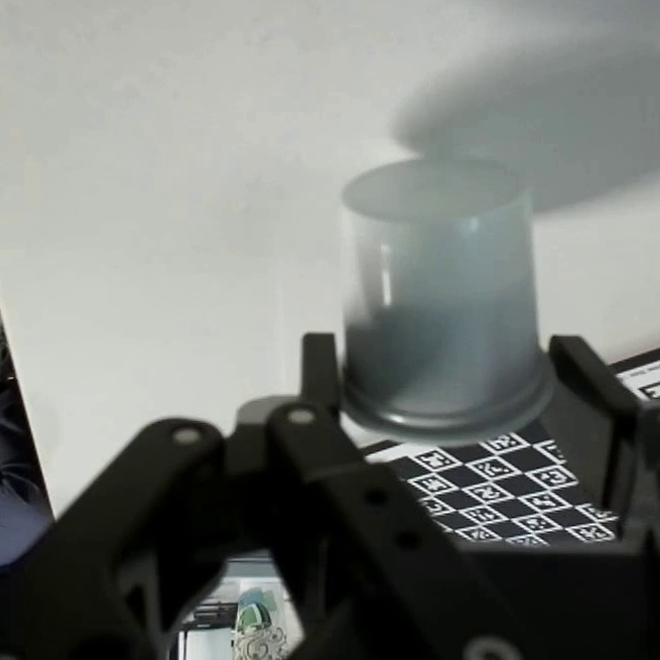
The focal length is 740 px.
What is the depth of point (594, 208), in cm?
19.1
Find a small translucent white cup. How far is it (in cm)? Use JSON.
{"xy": [449, 381], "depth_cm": 14.5}
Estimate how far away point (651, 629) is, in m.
0.083
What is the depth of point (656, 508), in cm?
9.5
